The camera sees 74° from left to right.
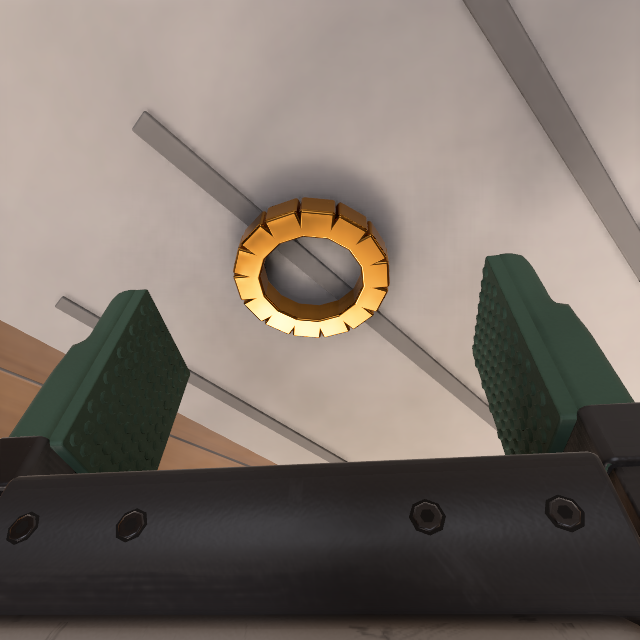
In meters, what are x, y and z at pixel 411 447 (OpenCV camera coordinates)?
(0.052, 0.073, 0.243)

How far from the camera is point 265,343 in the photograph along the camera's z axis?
0.191 meters

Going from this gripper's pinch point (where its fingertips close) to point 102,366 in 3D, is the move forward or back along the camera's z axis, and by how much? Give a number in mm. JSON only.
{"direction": "back", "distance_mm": 30}

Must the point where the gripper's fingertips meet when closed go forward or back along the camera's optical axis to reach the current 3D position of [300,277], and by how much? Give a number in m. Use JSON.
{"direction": "forward", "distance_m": 0.035}

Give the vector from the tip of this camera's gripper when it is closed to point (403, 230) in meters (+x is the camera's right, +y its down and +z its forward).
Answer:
(0.030, -0.032, 0.020)

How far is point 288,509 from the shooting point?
62 mm

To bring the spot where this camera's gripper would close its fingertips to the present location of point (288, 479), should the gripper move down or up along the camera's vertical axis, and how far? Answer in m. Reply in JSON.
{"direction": "down", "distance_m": 0.024}

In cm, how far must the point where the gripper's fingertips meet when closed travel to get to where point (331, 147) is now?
5.5

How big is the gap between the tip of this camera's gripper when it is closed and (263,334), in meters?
0.062

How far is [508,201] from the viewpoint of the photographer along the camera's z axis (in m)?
0.143

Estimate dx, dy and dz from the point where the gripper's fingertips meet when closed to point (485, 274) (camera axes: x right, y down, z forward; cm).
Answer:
(4.4, -1.3, -1.9)

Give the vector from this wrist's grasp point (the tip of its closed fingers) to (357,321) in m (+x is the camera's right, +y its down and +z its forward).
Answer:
(0.015, 0.000, 0.034)

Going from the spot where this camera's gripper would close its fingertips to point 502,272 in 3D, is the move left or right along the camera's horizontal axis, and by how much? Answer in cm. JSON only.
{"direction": "right", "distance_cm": 4.6}

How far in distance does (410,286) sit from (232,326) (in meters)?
0.077

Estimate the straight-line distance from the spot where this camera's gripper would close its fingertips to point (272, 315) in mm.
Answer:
38

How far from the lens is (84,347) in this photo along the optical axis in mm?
107

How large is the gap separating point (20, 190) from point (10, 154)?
1.3cm

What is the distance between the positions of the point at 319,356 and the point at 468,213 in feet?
0.292

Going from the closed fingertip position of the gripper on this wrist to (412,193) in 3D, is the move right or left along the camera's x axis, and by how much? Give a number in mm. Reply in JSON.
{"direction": "right", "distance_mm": 31}

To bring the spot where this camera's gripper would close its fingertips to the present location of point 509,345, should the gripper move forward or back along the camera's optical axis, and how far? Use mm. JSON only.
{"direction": "back", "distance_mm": 34}
